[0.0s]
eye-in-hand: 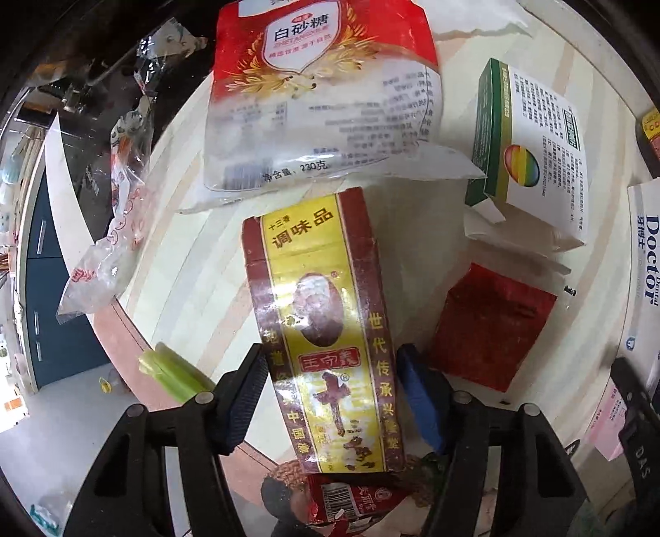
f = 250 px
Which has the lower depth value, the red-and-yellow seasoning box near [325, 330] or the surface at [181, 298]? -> the red-and-yellow seasoning box near [325, 330]
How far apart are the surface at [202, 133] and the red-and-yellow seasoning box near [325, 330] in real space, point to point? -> 194 mm
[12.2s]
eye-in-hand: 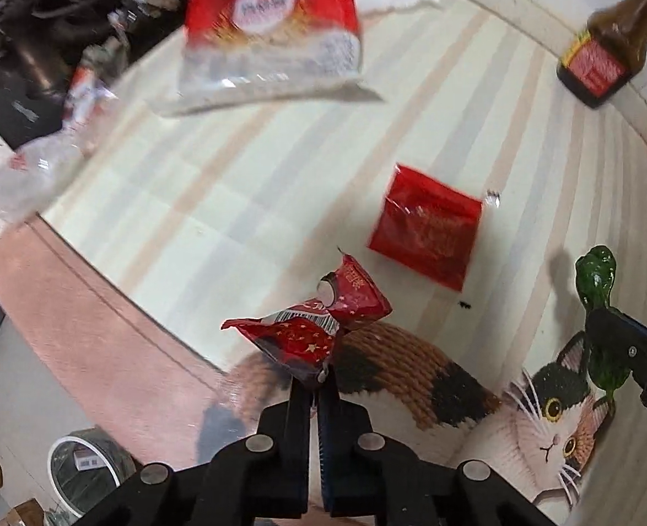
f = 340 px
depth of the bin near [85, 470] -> 677 mm
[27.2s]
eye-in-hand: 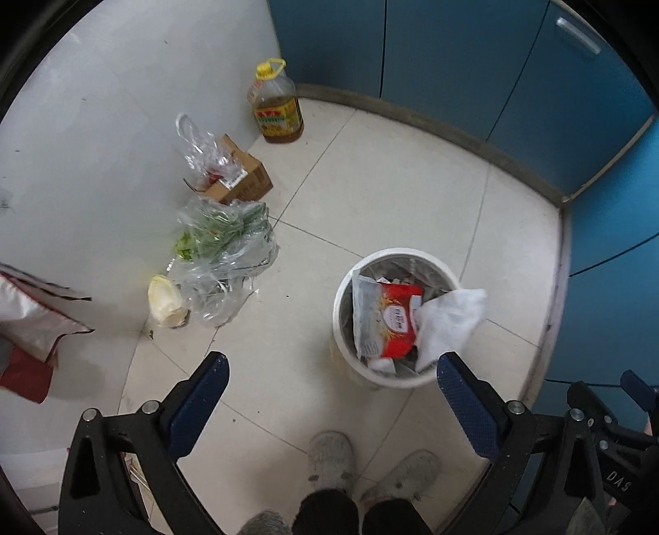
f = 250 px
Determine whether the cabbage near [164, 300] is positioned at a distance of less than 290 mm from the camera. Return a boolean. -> false
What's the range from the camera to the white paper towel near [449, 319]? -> 415 mm
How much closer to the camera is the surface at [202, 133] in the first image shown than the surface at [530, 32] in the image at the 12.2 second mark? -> 180 mm
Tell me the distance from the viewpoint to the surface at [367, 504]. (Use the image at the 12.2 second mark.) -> 65 mm
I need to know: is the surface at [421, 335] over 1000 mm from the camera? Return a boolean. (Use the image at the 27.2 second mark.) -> false
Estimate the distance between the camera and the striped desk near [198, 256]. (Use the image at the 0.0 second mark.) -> 179 mm
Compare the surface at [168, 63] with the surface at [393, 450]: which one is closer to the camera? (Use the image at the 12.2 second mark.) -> the surface at [393, 450]
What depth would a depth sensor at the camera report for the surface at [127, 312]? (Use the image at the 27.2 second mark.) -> 614 mm
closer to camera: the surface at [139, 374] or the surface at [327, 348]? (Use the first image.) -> the surface at [327, 348]
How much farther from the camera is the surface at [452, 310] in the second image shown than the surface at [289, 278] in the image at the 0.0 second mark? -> 122 mm
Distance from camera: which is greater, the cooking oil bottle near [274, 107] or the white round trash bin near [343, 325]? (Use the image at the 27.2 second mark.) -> the cooking oil bottle
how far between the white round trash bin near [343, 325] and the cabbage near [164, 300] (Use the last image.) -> 556 mm
